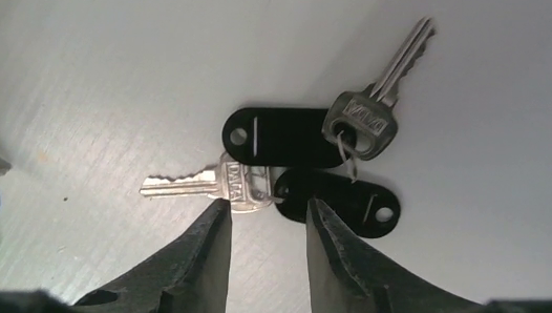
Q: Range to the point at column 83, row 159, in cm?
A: Depth: 17.9 centimetres.
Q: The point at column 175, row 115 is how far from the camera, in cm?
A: Approximately 17.0 centimetres.
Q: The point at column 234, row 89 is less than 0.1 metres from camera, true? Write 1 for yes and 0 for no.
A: 0
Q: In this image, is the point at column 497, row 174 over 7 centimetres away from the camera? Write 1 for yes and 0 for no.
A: 1
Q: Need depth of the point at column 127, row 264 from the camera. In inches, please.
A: I'd say 7.5 inches.
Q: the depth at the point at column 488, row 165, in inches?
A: Estimated at 6.4 inches.
